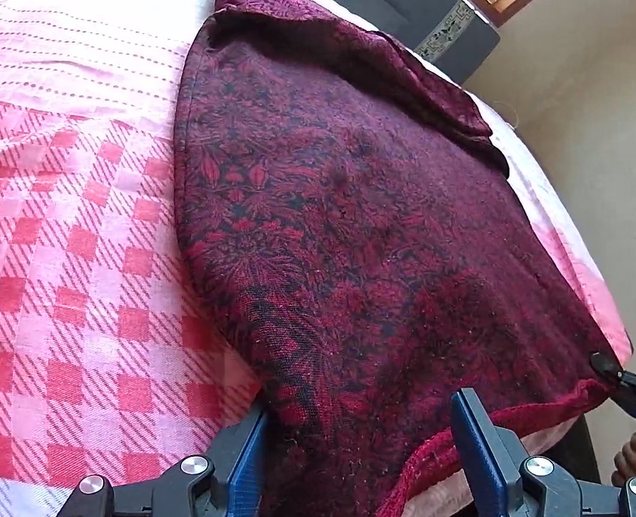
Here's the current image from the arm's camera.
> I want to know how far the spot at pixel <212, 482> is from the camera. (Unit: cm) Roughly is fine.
7
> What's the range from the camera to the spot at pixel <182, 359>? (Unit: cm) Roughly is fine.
12
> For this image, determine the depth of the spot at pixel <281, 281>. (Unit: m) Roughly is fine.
0.13
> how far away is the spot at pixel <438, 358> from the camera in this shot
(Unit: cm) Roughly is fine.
18
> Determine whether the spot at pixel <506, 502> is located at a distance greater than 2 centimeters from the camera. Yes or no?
Yes
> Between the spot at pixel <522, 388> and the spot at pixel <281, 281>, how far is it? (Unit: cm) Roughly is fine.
18
